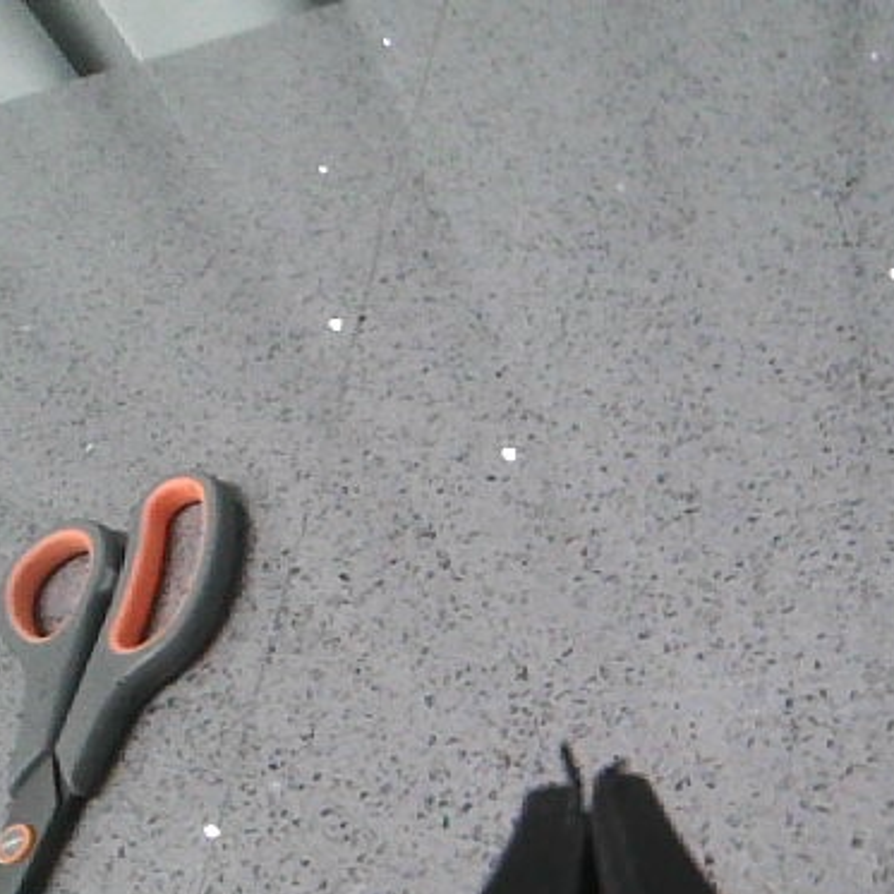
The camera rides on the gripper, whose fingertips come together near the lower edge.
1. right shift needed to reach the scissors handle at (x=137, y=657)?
no
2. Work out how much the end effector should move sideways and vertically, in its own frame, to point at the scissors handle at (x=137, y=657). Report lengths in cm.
12.3 cm to the left, 6.9 cm down
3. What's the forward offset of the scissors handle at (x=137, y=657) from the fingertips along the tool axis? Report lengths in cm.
roughly 19.4 cm
